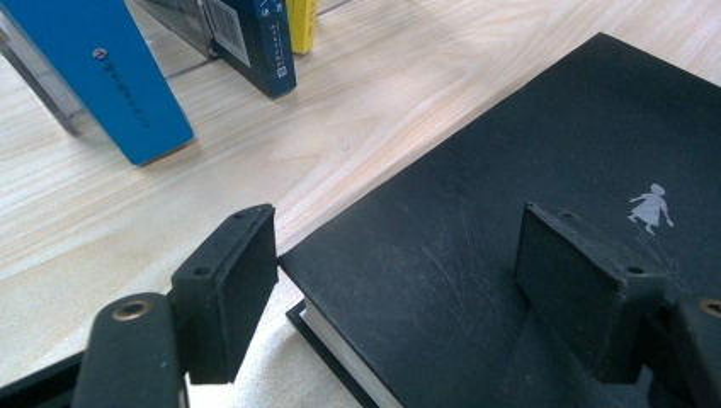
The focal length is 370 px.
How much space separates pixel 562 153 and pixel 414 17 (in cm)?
17.0

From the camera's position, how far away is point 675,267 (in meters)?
0.100

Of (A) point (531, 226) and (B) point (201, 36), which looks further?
(B) point (201, 36)

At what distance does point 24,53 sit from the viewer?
13.5cm

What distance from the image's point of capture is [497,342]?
0.319 ft

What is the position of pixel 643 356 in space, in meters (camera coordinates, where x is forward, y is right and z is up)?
(0.065, 0.050, -0.027)

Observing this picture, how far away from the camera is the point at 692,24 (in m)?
0.302

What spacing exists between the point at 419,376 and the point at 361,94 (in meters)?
0.157

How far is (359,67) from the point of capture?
22.1 cm

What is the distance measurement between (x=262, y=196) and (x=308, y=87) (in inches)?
3.04

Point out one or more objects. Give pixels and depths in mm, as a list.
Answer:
- black book (510, 170): 134 mm

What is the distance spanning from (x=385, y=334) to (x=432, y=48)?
0.666ft

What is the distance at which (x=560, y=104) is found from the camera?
159 millimetres

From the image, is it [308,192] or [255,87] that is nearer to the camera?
[308,192]

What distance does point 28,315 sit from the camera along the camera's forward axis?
123 mm

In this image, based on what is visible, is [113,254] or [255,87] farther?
[255,87]

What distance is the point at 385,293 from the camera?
4.00 inches

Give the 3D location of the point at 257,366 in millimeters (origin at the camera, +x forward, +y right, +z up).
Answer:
(121, -34, -54)
